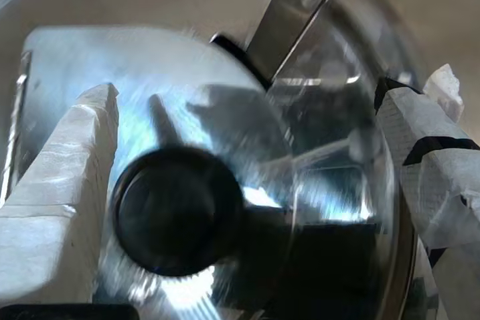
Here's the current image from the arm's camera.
For the knob, the width is 3.1 centimeters.
